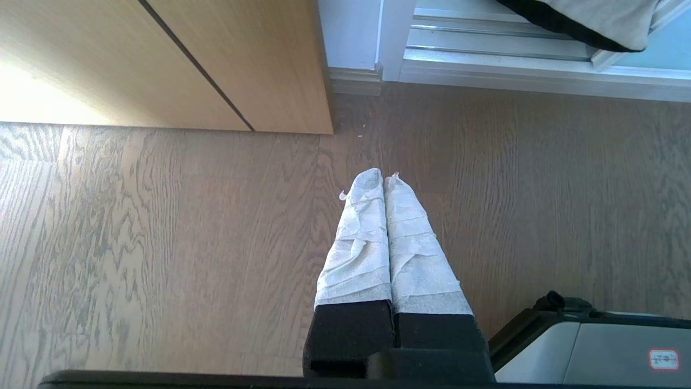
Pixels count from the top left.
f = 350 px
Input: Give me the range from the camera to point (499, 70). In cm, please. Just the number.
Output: 65.9
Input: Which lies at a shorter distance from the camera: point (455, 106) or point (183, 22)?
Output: point (183, 22)
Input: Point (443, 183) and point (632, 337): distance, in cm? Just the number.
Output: 37.3
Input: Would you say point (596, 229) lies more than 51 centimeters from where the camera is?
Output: yes
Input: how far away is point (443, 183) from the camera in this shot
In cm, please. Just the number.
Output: 69.1
